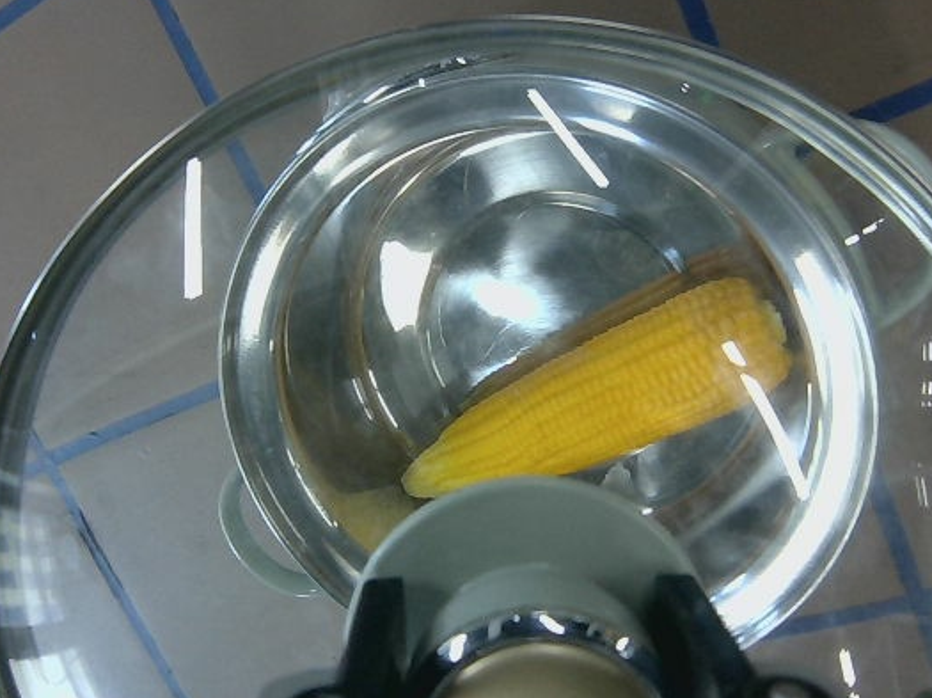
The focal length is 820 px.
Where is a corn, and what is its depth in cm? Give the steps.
Pixel: (670, 370)
Endpoints: (567, 353), (617, 455)
Size in the image = √((617 − 567)² + (455 − 353)²) = 114 px
True size ≈ 4.6 cm
Depth = focal length × true size / size in the image = 820 × 4.6 / 114 = 33.1 cm
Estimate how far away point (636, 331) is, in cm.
32.1
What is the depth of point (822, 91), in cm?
36.0
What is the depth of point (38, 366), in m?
0.19
